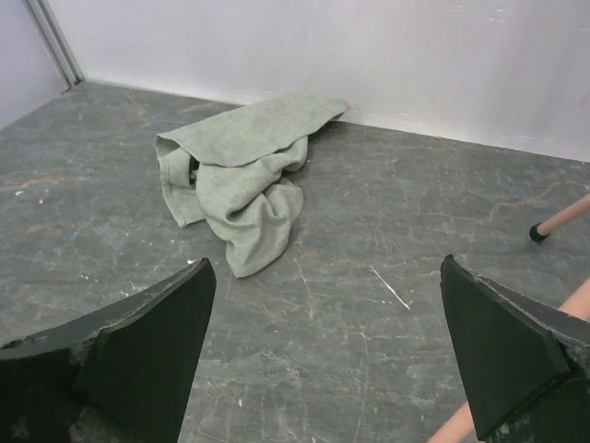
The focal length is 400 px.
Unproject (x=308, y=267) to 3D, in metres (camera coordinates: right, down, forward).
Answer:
(0.016, 0.052, 0.456)

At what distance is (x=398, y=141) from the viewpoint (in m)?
0.62

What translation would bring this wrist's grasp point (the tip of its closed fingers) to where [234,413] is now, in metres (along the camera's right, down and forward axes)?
(-0.063, 0.149, 0.200)

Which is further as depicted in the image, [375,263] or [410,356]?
[375,263]

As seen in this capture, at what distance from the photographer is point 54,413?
0.223ft

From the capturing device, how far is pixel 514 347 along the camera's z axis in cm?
8.6

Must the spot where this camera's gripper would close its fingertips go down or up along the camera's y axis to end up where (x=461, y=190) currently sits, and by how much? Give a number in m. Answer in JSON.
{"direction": "up", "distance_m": 0.060}

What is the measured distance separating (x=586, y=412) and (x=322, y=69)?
0.66 metres

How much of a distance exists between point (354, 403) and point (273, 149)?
37.8 centimetres

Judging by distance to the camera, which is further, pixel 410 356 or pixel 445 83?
pixel 445 83

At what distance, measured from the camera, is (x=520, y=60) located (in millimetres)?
520

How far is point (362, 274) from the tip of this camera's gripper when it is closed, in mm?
302

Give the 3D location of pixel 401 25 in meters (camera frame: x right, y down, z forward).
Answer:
(0.154, -0.281, 0.559)

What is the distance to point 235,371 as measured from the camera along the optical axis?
1.233 feet

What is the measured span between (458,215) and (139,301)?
46.2 cm

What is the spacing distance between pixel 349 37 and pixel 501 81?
234 mm

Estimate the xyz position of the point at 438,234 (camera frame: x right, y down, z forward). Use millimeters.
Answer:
(175, 16, 472)

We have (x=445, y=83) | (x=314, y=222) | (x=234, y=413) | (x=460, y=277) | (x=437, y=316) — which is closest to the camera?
(x=460, y=277)

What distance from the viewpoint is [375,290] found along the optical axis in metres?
0.42

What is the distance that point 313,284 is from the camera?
43.8 centimetres

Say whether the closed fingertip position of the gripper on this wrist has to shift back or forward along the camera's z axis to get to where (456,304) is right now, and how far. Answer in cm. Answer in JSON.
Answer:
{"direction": "back", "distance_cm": 2.2}

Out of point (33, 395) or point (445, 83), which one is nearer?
point (33, 395)

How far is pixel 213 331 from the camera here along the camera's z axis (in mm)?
409

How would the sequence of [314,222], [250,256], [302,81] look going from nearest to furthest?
1. [250,256]
2. [314,222]
3. [302,81]

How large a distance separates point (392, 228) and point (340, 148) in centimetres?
18.7

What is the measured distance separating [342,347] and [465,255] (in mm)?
184

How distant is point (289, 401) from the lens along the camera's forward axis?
0.35m
